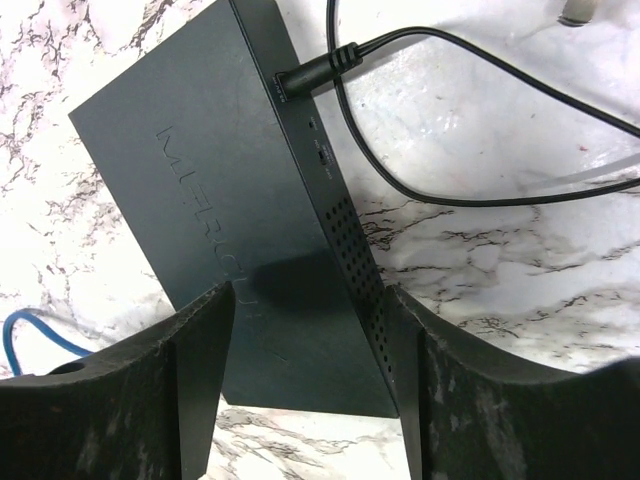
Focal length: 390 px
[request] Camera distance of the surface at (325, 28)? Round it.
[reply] 13 cm
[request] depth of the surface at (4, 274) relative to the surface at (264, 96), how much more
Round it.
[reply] 21 cm
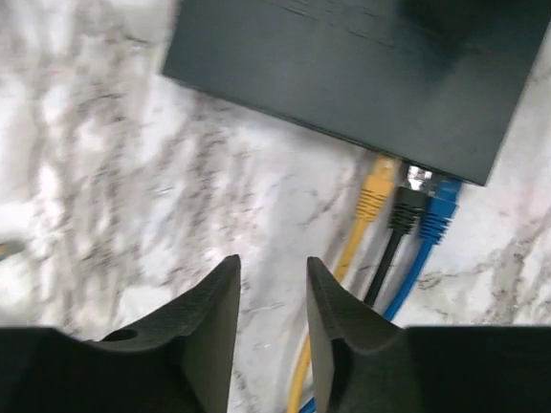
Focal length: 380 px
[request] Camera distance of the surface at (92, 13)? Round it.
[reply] 20 cm
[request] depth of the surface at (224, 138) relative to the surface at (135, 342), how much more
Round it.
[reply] 13 cm
